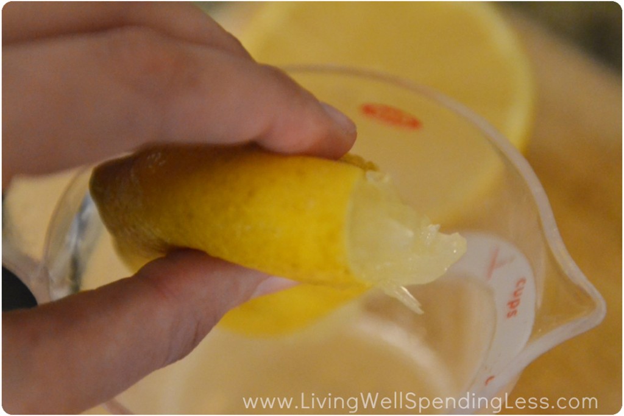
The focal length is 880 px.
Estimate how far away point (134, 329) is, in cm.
16.2
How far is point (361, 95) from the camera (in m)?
0.23
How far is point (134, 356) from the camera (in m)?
0.16
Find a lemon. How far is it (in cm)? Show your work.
Location: (274, 226)
Edge pixels: (89, 185), (455, 260)
Span in pixels = sqrt((455 - 89)^2 + (260 - 185)^2) = 374 px
True span: about 6.8 cm
Depth = focal length * true span / span in pixels = 880 * 6.8 / 374 = 16.0 cm
